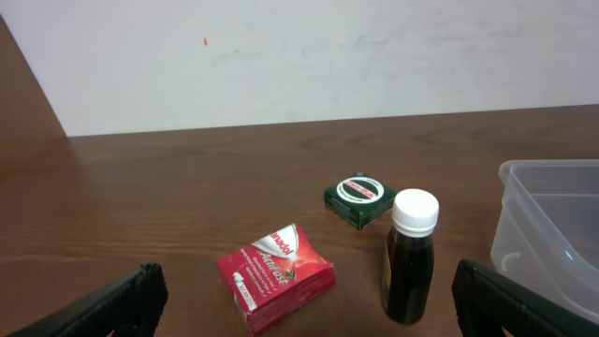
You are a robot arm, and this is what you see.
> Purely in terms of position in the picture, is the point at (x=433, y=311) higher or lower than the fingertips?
lower
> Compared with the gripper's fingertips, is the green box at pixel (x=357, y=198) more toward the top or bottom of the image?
top
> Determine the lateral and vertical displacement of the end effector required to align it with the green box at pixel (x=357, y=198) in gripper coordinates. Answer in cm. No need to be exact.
right 7 cm, down 12 cm
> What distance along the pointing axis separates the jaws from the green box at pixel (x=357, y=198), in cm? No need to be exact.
23 cm
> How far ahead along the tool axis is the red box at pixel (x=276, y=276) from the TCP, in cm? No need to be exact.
12 cm
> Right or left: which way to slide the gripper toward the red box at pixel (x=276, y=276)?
left
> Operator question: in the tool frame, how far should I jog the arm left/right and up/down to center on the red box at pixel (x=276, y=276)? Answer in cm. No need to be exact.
left 2 cm, down 12 cm
